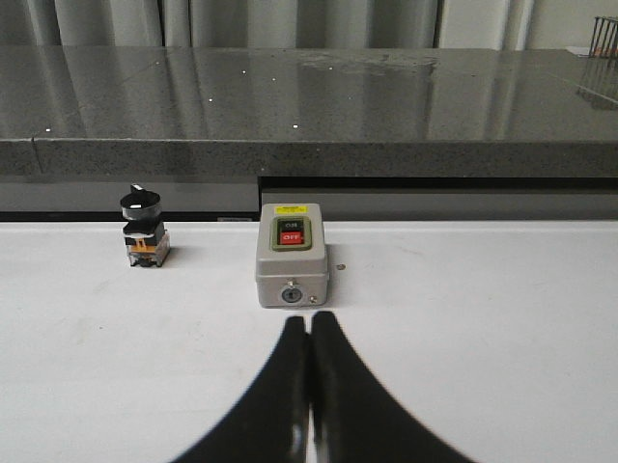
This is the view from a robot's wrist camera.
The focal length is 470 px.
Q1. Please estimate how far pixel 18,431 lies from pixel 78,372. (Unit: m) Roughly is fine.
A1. 0.05 metres

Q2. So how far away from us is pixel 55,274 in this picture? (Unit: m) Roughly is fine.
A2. 0.44 metres

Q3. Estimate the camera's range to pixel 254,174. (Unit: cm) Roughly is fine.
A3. 50 centimetres

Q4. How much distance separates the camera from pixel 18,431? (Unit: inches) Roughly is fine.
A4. 12 inches

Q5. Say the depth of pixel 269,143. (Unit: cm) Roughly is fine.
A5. 48 centimetres

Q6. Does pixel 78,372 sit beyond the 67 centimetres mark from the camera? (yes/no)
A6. no

